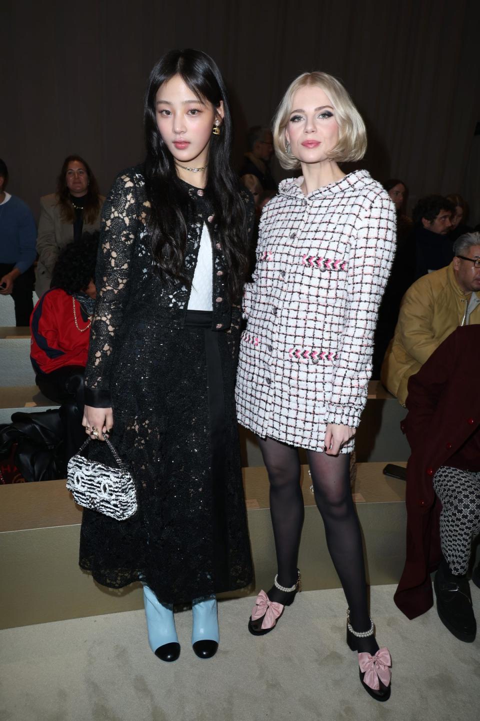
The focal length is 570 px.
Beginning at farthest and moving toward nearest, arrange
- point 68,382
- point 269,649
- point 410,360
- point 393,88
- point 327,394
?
point 393,88 → point 410,360 → point 68,382 → point 269,649 → point 327,394

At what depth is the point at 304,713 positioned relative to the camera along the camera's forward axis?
1603mm

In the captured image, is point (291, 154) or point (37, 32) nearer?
point (291, 154)

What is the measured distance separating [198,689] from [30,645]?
553 mm

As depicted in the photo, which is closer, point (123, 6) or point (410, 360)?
point (410, 360)

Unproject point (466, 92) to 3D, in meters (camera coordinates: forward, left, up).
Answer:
(8.51, -3.37, 3.98)

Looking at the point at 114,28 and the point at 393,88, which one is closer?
the point at 114,28

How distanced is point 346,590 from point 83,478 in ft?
2.66

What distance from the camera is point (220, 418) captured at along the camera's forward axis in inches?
62.2

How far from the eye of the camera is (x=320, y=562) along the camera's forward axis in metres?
2.07

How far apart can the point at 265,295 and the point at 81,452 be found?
2.34 feet

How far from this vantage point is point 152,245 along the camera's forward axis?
4.62ft

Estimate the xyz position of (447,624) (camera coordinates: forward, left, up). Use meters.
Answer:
(1.96, -0.71, -0.90)

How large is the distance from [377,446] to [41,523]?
182cm

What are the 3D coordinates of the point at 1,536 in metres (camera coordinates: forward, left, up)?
(1.73, 0.72, -0.53)

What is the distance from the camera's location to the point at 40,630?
1857mm

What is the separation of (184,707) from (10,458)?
118cm

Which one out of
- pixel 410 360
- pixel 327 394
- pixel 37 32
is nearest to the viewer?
pixel 327 394

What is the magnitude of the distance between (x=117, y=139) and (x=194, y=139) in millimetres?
6302

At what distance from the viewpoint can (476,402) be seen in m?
1.85

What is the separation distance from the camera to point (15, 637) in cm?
182

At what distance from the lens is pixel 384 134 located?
8320mm

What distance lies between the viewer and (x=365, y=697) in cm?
166
